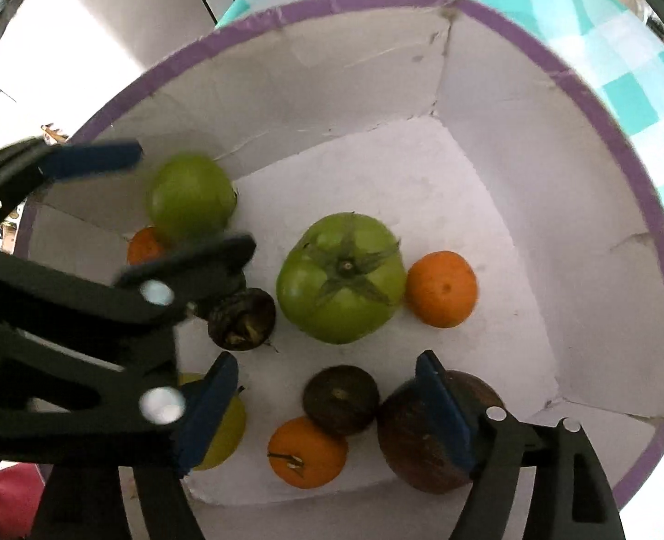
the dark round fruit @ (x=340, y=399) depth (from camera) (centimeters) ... 13.8
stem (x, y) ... (x=287, y=457)
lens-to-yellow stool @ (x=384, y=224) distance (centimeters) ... Yellow stool not visible.
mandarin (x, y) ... (x=441, y=289)
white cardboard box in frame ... Yes.
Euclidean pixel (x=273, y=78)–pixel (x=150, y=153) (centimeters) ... 10.0
